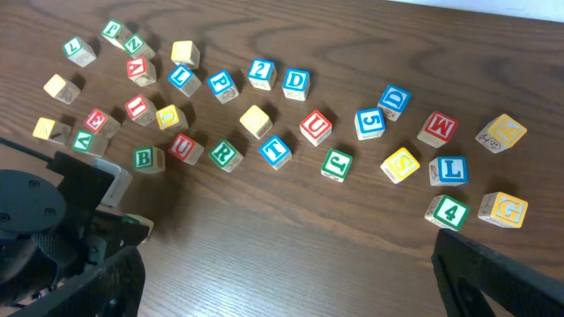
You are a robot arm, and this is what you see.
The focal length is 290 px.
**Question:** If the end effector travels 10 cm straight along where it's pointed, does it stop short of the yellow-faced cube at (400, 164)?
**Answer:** Yep

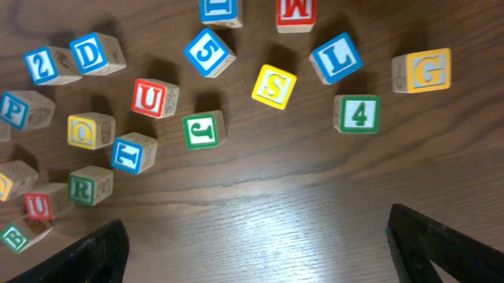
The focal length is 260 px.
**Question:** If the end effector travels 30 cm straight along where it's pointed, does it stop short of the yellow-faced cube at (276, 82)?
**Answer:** Nope

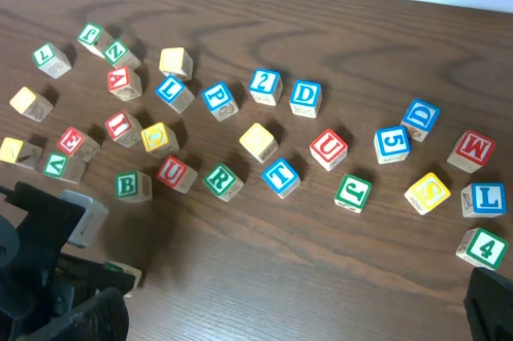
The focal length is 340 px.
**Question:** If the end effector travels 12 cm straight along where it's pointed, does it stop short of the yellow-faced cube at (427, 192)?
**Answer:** Yep

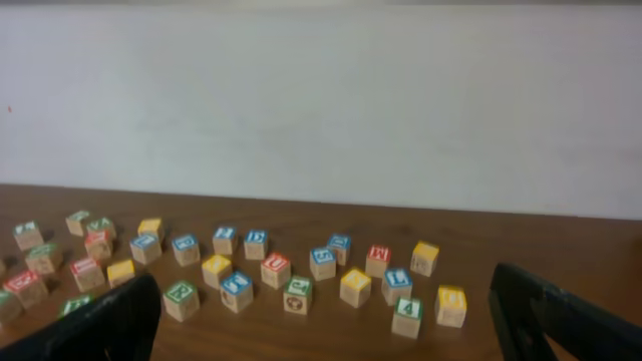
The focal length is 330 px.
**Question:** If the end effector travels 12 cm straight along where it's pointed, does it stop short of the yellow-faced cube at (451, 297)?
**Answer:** Yep

